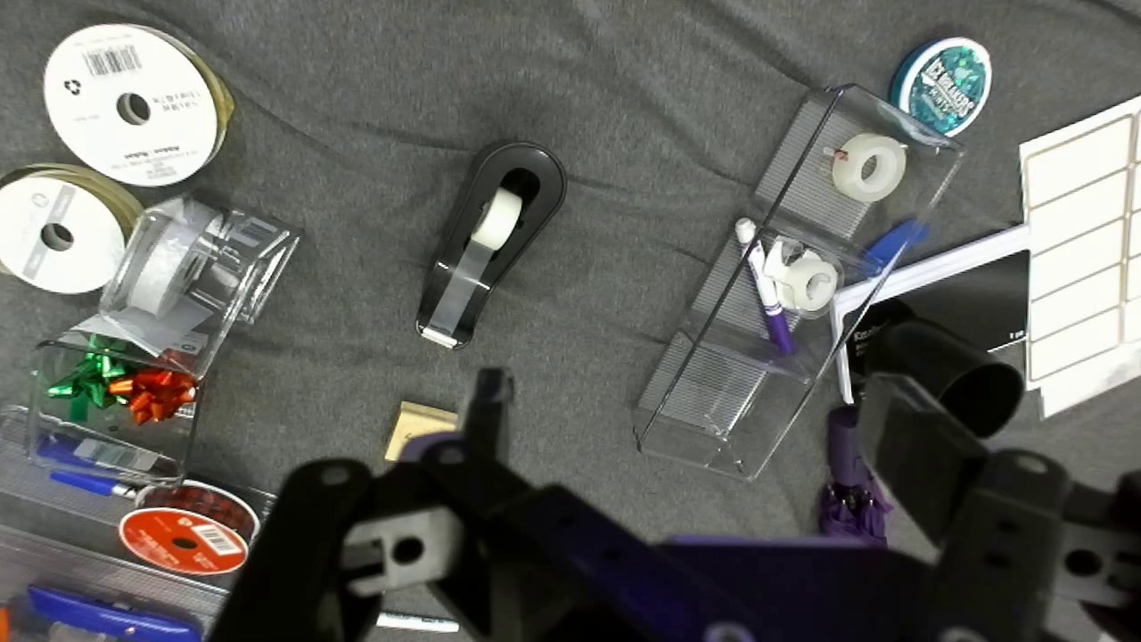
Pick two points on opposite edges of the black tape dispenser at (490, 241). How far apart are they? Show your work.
Actual size ~ 16.2 cm
Endpoints: (442, 344), (536, 144)
Size in pixels = sqrt((536 - 442)**2 + (344 - 144)**2) = 221 px
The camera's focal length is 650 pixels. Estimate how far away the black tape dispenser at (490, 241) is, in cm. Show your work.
Depth = focal length * actual size / size in pixels = 650 * 16.2 / 221 = 47.6 cm
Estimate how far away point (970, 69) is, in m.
0.52
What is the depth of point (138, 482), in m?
0.51
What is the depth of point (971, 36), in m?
0.53
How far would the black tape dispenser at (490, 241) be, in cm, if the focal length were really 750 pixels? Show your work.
Depth = focal length * actual size / size in pixels = 750 * 16.2 / 221 = 55.0 cm
